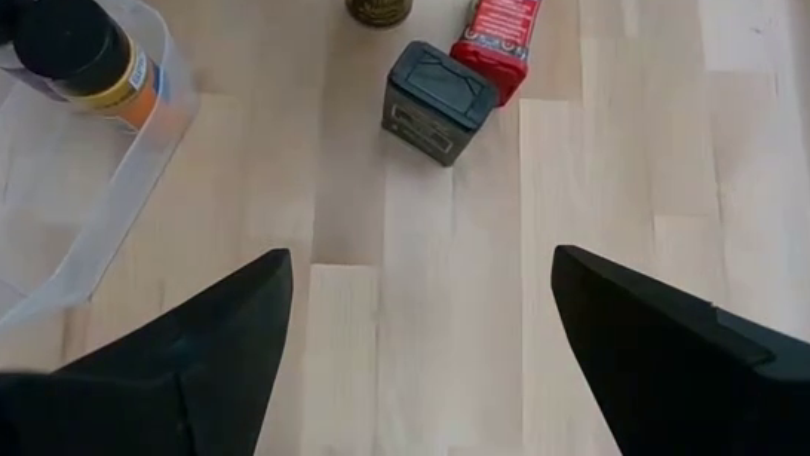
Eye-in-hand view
> Looking at this image, is the gripper to the left of the seasoning jar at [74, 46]?
no
> From the gripper, is the black box at [441, 100] toward the right or left edge of the image?
right
